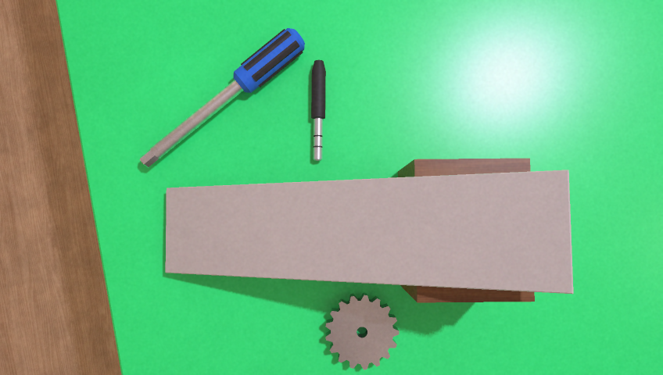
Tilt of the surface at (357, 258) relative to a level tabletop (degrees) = 26
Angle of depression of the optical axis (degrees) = 87
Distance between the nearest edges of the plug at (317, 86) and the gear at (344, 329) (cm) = 9
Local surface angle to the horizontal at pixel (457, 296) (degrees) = 0
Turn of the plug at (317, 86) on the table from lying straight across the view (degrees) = 89
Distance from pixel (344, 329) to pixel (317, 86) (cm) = 17
